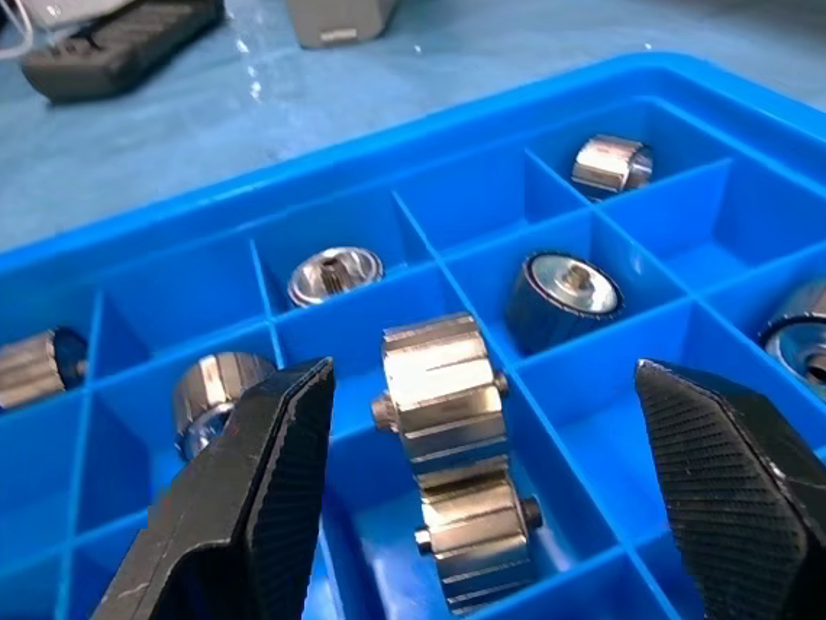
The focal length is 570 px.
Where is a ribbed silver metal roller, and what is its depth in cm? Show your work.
Pixel: (209, 391)
Edges: (177, 432), (245, 353)
Size in the image = √((245 - 177)² + (432 - 353)²) = 104 px
Actual size ≈ 2.8 cm
Distance from the camera = focal length × actual size / size in the image = 570 × 2.8 / 104 = 15.3 cm
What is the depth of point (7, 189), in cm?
36.3
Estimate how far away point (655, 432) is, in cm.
9.8
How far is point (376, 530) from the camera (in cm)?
15.3
